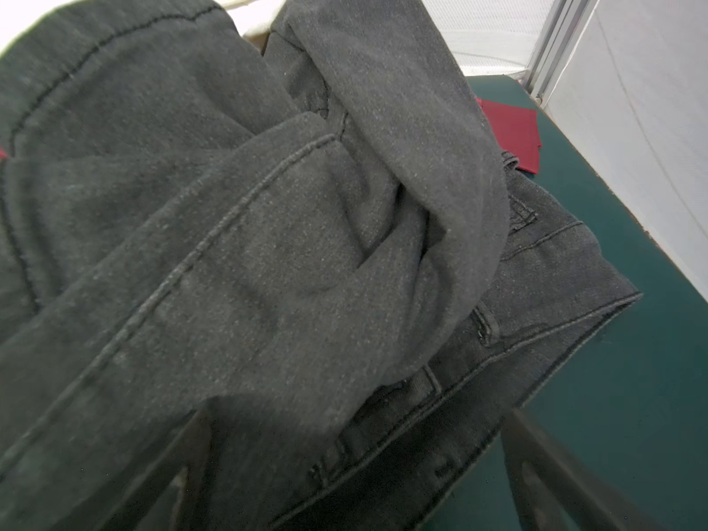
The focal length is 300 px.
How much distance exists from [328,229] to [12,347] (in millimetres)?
96

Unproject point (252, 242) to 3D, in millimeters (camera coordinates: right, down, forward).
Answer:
(-36, -8, 104)

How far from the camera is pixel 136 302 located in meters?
0.087

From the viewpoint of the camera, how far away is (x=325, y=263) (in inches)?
4.50

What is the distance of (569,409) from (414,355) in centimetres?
11.1

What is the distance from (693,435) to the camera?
159 millimetres

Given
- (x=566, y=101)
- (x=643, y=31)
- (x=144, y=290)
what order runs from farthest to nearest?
(x=566, y=101), (x=643, y=31), (x=144, y=290)

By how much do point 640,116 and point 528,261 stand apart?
24.5cm

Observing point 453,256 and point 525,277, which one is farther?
point 525,277

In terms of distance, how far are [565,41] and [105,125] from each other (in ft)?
1.569

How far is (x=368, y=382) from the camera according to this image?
3.95 inches

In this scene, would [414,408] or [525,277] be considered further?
[525,277]

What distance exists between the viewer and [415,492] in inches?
5.15

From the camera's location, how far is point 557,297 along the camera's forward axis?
0.182 metres

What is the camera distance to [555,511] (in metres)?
0.074

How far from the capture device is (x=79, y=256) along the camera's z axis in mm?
87

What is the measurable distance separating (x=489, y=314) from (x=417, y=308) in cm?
7.7

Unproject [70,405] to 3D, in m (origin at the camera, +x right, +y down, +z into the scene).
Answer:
(-0.075, 0.035, 0.077)

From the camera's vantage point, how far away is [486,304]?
0.176 metres

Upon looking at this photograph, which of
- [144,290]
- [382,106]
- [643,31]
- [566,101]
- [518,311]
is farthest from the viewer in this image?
[566,101]

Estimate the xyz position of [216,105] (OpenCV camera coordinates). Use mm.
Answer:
(-56, -61, 118)

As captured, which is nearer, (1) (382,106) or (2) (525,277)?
(1) (382,106)

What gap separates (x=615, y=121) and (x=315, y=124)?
1.190ft
